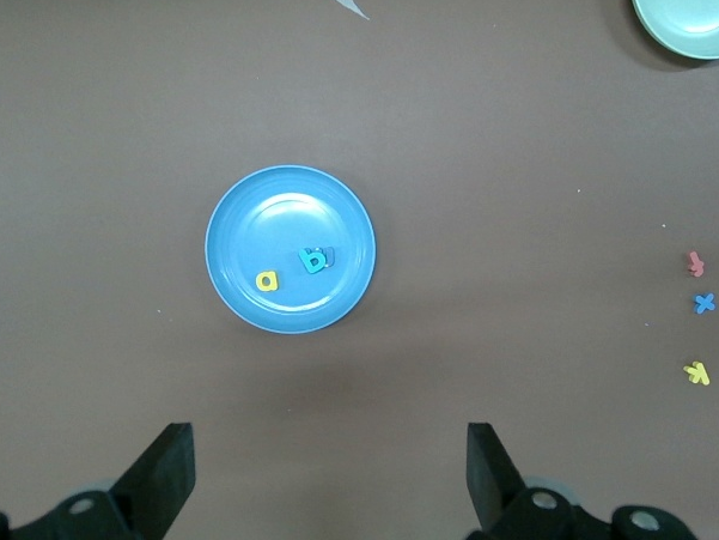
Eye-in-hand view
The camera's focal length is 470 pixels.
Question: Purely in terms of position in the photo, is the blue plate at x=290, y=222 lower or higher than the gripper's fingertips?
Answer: higher

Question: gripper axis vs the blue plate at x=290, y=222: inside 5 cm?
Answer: no

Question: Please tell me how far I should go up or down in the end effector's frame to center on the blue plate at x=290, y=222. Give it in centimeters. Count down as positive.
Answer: -7.0

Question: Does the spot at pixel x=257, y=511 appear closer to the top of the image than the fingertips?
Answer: no

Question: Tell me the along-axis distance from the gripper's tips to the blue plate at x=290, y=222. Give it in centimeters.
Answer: 39.6

